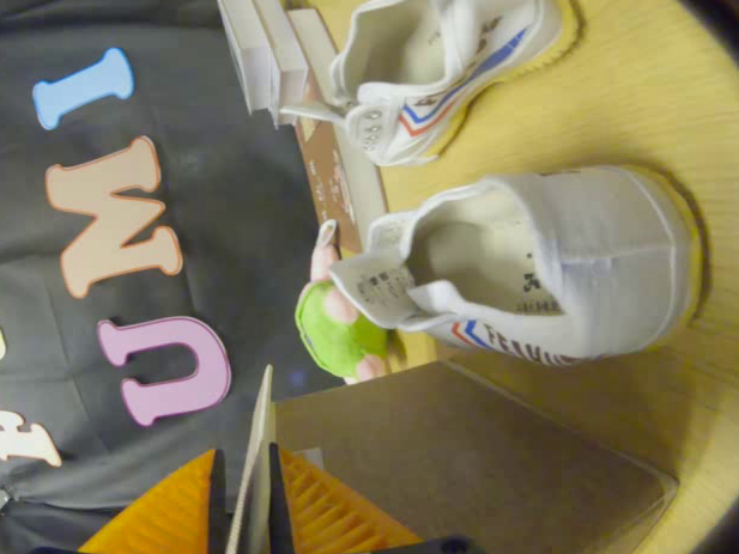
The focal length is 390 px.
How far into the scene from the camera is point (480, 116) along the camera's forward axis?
21.8 centimetres

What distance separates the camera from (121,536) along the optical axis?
0.06 metres

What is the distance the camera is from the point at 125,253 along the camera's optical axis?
0.81m

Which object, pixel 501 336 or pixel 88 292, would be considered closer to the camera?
pixel 501 336

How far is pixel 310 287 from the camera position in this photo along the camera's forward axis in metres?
0.51

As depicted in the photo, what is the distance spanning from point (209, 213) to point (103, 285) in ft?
1.13

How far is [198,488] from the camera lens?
0.09 metres

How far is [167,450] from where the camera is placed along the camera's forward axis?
0.90 m

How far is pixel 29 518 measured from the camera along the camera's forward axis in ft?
2.31

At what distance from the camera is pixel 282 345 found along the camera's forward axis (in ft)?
3.04

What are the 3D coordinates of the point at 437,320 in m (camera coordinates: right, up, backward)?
(0.033, -0.022, -0.183)

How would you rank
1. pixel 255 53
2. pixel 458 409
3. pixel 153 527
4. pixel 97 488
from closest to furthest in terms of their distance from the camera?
pixel 153 527
pixel 458 409
pixel 255 53
pixel 97 488

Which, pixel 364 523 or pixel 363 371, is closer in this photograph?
pixel 364 523

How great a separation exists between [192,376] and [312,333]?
0.57m

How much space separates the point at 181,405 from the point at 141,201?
2.026 ft

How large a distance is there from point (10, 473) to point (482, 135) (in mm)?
1687

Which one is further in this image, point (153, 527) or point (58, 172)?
point (58, 172)

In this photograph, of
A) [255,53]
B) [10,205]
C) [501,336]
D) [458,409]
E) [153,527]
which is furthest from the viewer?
[10,205]

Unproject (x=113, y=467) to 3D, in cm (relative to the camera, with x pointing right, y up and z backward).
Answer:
(-72.7, -67.0, -86.2)

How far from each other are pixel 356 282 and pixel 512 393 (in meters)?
0.15

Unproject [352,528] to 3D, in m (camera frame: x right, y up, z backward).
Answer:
(0.001, -0.073, -0.082)

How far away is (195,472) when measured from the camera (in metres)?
0.10

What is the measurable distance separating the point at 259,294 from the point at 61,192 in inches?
23.87
